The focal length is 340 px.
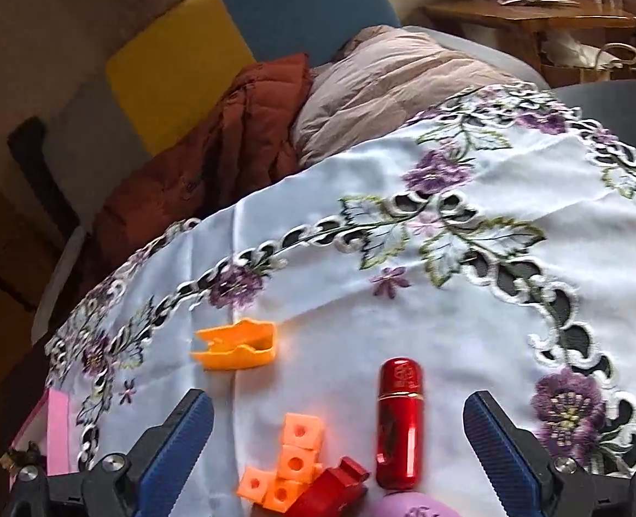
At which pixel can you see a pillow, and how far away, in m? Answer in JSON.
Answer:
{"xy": [393, 79], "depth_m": 0.452}

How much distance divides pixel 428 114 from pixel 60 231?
127.5 cm

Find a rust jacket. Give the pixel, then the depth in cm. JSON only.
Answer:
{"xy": [207, 161], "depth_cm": 61.1}

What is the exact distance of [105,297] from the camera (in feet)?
1.348

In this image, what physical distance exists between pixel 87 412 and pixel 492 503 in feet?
1.306

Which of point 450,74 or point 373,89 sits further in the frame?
point 373,89

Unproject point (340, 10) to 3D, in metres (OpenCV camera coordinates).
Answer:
(0.046, -0.627, 0.675)

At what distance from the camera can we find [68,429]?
28.3 centimetres

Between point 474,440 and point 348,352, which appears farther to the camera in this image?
point 348,352

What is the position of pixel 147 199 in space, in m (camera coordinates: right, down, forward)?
(-0.380, -0.140, 0.679)

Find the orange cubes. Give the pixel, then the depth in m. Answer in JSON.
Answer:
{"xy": [286, 468], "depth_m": 0.157}

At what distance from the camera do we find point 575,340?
5.89 inches

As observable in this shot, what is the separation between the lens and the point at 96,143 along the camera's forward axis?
80.2 cm

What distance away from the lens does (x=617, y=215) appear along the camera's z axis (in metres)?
0.180

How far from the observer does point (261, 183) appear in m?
0.565

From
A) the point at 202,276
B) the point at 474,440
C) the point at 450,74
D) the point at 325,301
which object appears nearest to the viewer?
the point at 474,440

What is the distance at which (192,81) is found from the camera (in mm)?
744

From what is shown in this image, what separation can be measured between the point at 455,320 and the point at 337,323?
8.2 cm

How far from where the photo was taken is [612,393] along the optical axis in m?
0.118
